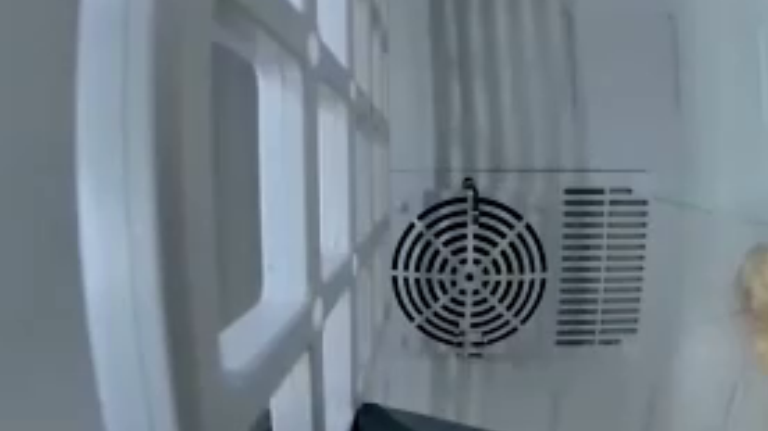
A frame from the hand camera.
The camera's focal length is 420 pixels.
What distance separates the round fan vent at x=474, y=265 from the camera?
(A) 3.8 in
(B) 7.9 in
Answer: B
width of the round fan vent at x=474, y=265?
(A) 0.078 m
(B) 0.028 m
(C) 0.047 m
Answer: A
